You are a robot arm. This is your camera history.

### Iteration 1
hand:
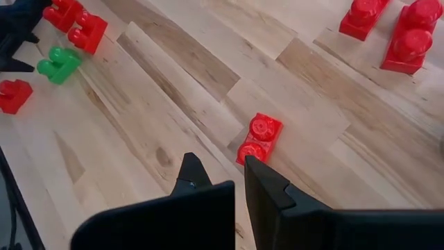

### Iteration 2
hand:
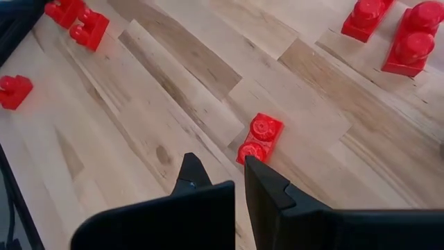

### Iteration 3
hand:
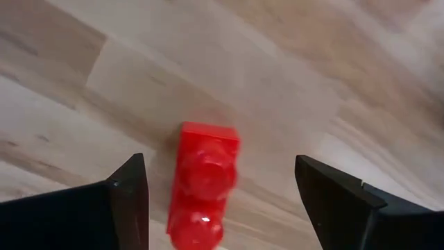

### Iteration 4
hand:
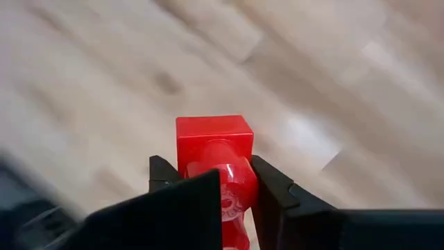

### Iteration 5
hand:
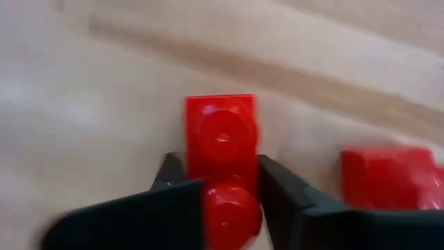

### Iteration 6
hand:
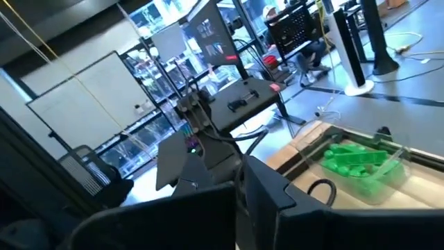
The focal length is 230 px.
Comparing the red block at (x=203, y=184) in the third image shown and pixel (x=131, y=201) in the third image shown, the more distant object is the red block at (x=203, y=184) in the third image shown.
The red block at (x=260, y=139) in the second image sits 24.6 cm from the camera.
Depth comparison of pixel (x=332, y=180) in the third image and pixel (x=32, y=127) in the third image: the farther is pixel (x=32, y=127) in the third image.
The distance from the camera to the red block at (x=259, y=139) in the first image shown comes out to 24.7 cm.
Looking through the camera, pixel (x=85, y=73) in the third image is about 11.7 cm away.
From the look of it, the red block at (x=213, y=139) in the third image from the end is 9.7 cm from the camera.
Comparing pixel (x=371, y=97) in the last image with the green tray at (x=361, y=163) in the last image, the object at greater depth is pixel (x=371, y=97) in the last image.
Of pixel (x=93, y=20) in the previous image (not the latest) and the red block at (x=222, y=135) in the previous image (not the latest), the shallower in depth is the red block at (x=222, y=135) in the previous image (not the latest).
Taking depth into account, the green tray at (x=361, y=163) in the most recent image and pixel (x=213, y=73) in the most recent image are 294.2 cm apart.
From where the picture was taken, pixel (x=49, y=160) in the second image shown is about 38.7 cm away.
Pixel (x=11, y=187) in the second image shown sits 40.2 cm from the camera.
